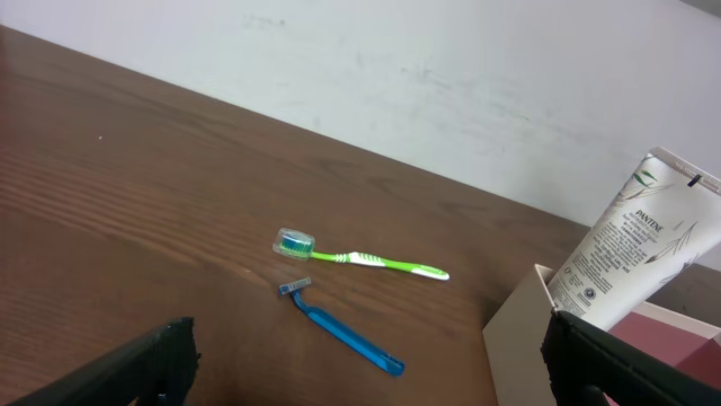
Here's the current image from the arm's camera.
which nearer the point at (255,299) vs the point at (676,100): The point at (255,299).
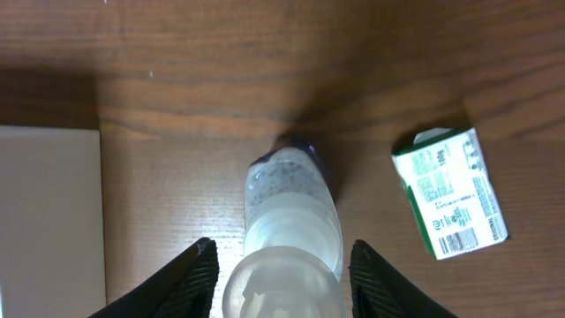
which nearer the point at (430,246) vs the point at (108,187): The point at (430,246).
